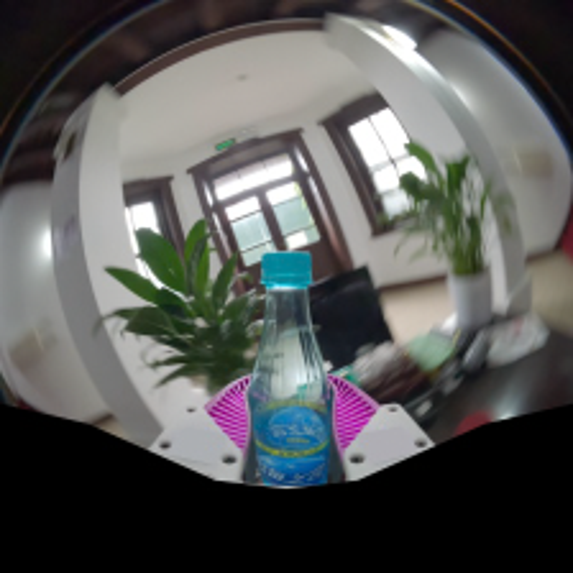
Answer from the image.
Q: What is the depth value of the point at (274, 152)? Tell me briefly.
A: The camera is separated from the point at (274, 152) by 3.087 meters.
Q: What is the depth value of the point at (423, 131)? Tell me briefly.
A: The camera is separated from the point at (423, 131) by 0.943 meters.
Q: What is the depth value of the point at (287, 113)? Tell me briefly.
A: The camera is separated from the point at (287, 113) by 2.688 meters.
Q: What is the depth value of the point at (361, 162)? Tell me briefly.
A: The camera is separated from the point at (361, 162) by 2.625 meters.
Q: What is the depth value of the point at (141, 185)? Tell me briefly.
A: The camera is separated from the point at (141, 185) by 2.578 meters.
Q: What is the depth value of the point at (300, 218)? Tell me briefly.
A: The camera is separated from the point at (300, 218) by 3.263 meters.
